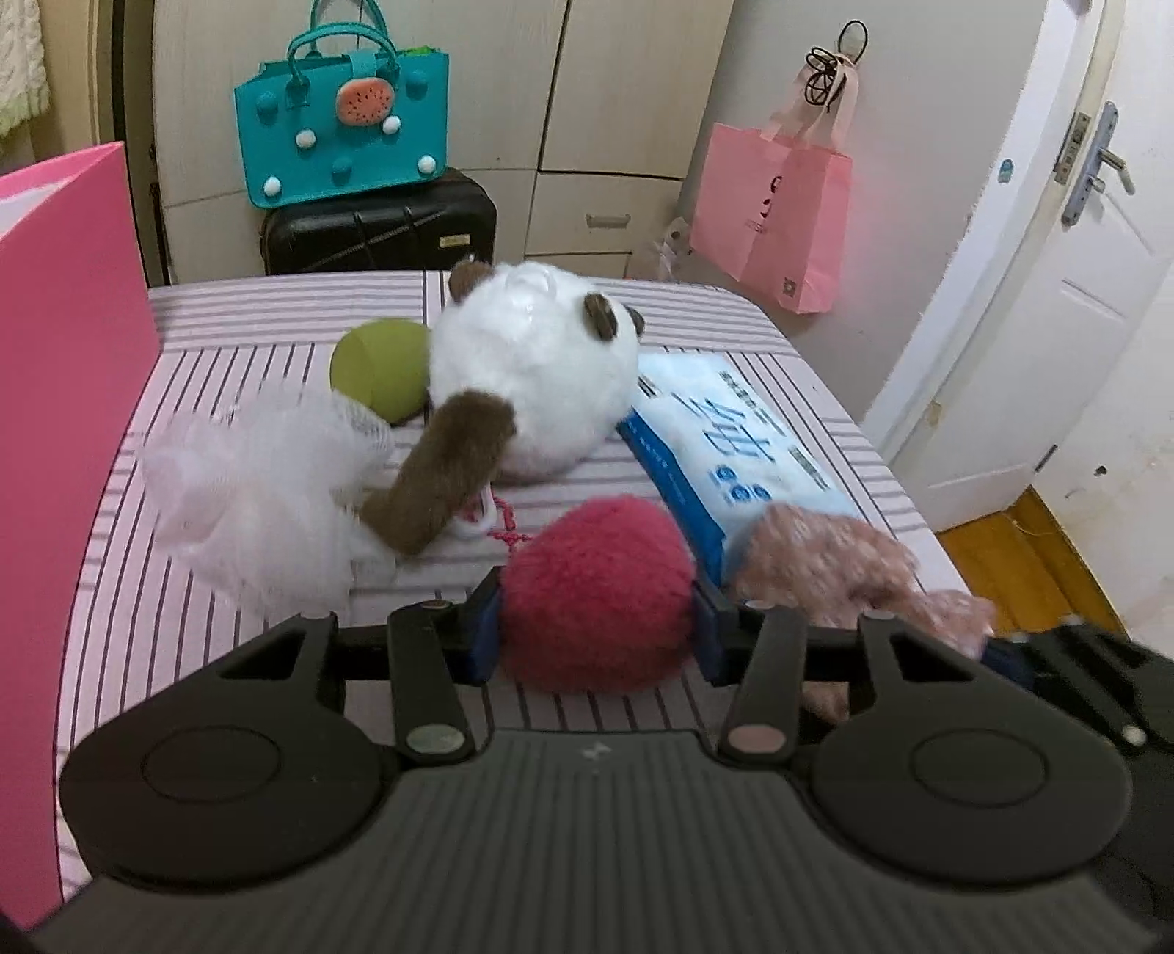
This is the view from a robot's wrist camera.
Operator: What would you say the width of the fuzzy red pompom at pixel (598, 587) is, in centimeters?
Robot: 4.6
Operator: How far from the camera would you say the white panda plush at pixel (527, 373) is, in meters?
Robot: 0.154
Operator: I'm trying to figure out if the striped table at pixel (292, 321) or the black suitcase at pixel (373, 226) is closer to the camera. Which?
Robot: striped table
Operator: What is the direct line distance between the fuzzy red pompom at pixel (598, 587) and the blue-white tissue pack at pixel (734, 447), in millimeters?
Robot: 103
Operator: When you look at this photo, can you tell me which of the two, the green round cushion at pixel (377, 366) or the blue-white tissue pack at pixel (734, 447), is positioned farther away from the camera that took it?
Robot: blue-white tissue pack
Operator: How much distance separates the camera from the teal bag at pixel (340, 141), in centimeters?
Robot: 58.5
